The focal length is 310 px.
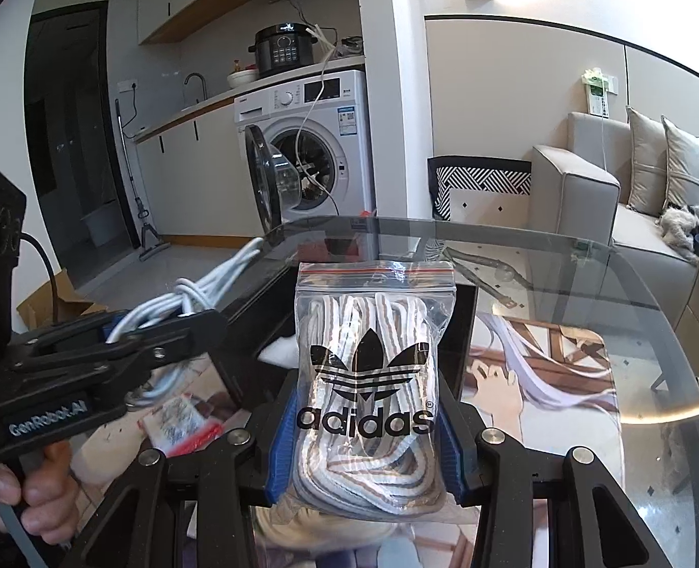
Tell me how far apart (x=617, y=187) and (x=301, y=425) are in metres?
0.930

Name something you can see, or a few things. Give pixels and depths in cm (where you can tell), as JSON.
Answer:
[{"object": "grey sofa", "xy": [604, 198], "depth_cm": 60.9}, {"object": "picture mat", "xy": [553, 376], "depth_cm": 22.0}, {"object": "washing machine", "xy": [313, 147], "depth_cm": 115.1}, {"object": "round glass table", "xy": [629, 305]}]

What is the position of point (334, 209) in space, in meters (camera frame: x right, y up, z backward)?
(-0.061, 0.302, -1.237)

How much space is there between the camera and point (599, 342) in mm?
240

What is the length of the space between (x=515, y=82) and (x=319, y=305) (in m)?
1.591

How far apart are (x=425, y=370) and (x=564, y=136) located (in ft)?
5.279

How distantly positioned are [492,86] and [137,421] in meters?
1.690

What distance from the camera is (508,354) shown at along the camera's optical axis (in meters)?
0.254

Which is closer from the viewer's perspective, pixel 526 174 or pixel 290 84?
pixel 290 84

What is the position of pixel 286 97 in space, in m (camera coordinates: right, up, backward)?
(-0.254, 0.740, -1.060)

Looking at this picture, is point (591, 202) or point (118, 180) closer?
point (591, 202)

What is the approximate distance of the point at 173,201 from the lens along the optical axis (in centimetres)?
180.9

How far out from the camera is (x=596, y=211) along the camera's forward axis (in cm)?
63.8

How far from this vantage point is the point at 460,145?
1407 mm

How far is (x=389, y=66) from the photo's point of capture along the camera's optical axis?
2.942 ft

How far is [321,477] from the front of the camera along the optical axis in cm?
8.2

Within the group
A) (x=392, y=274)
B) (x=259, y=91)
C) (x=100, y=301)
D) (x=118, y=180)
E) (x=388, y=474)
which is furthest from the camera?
(x=118, y=180)

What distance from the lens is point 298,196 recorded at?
111.0cm
